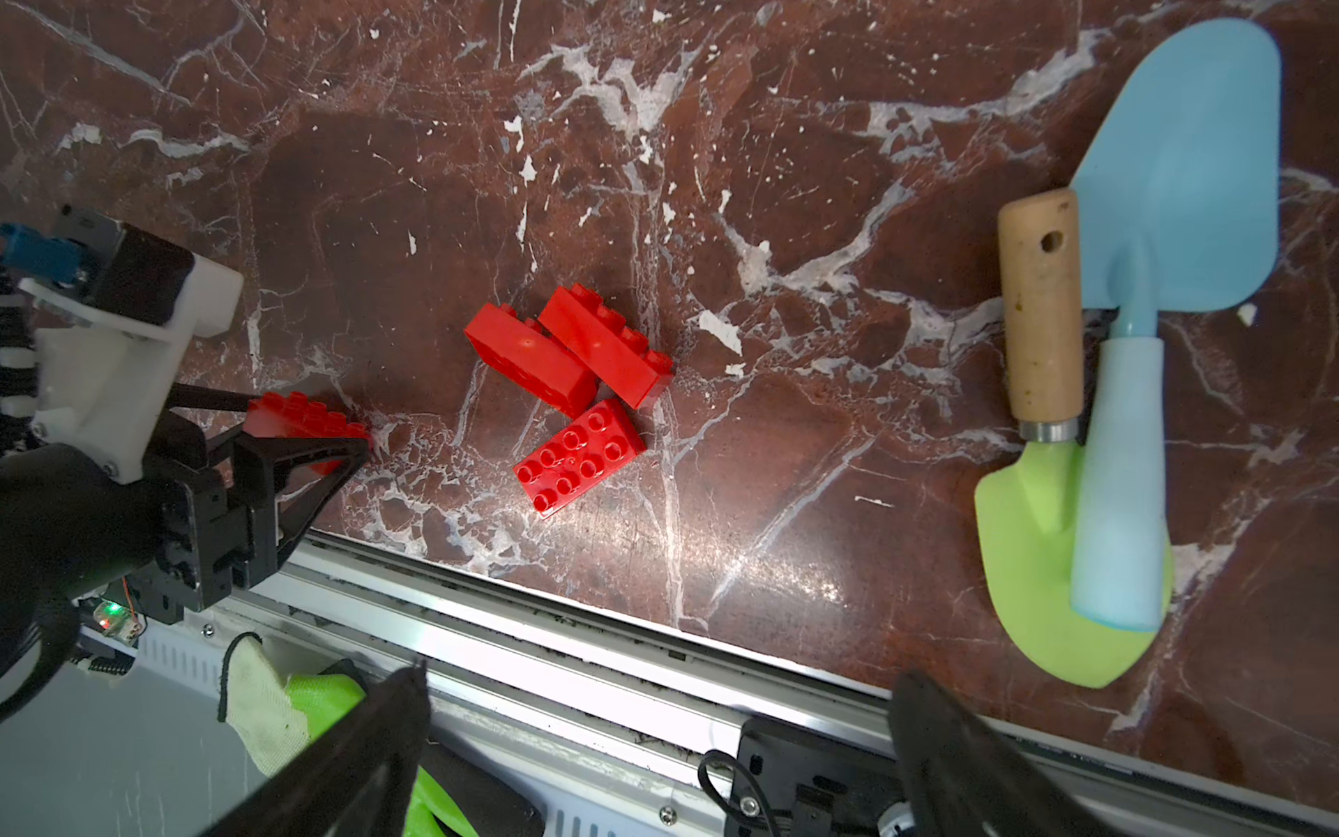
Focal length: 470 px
Prompt: Where would you grab the wooden handle, its right or left side, to pull it in toward the middle of the image?
A) left B) right
Response: A

Prompt: Someone told to hand over the right one of the wooden handle and the red lego seen at (597, 446), as seen in this photo, gives the wooden handle. Was that wrong?
A) yes B) no
Response: B

Prompt: With y measured upward from the image's bottom edge, which of the wooden handle or the red lego seen at (597, 446) comes first when sorting by y descending?
A) the red lego B) the wooden handle
Response: B

